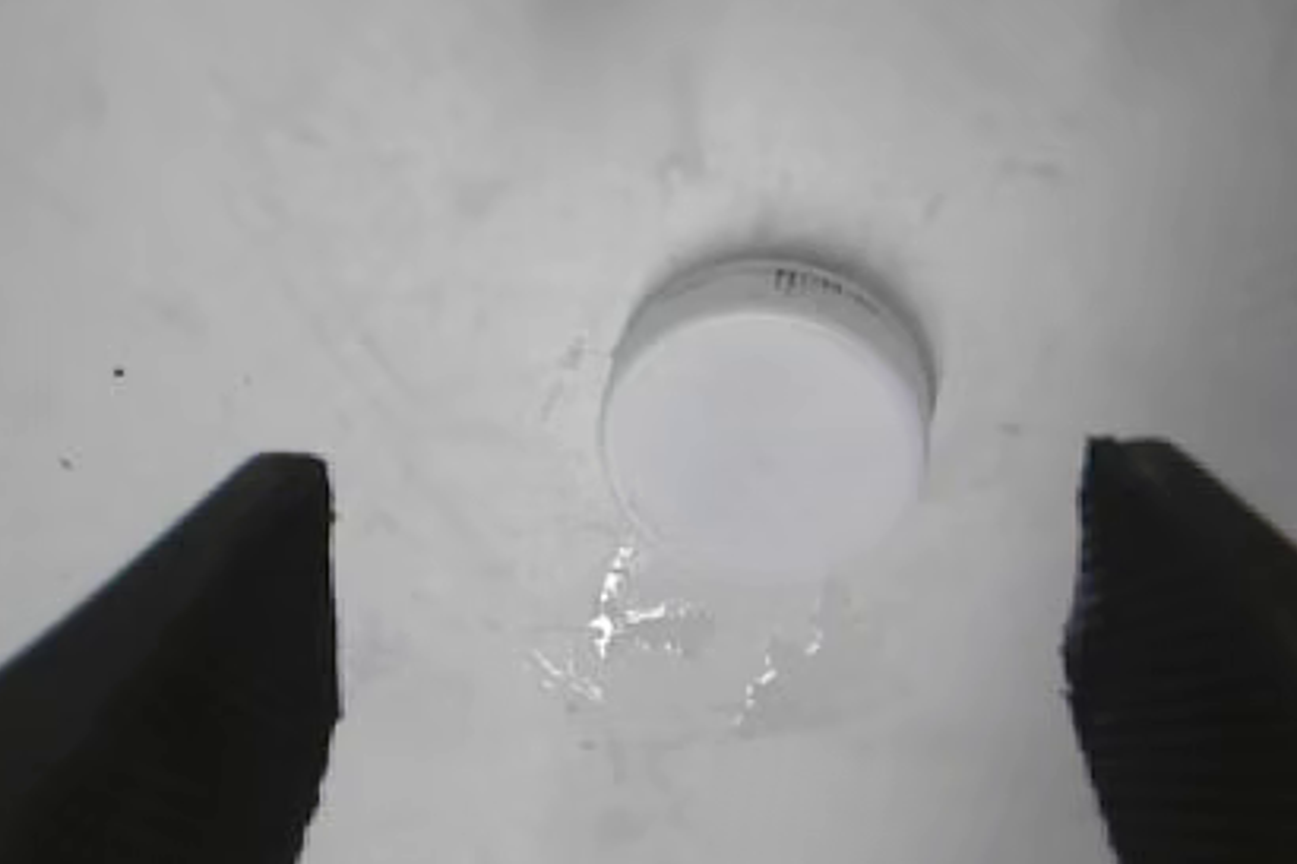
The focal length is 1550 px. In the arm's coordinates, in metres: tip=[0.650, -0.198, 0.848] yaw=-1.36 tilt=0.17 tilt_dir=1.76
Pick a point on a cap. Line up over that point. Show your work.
Cap: pixel (700, 473)
Spot straight below the gripper: (793, 226)
Error right in the picture ≈ -0.009 m
Error up in the picture ≈ -0.028 m
Picture right, in the arm's axes = (cos(yaw), sin(yaw)) = (cos(-1.36), sin(-1.36)) = (0.209, -0.978)
Picture up, in the arm's axes = (-sin(yaw), cos(yaw)) = (0.978, 0.209)
Move = error right × picture right + error up × picture up = -0.009 × (0.209, -0.978) + (-0.028) × (0.978, 0.209) = (-0.029, 0.003) m
Target = tip + move = (0.650, -0.198) + (-0.029, 0.003) = (0.621, -0.195) m
Distance to move = √((-0.029)² + 0.003²) = 0.029 m
Lined up to begin with (within 0.02 m)? 0.029 ≥ 0.02, so no
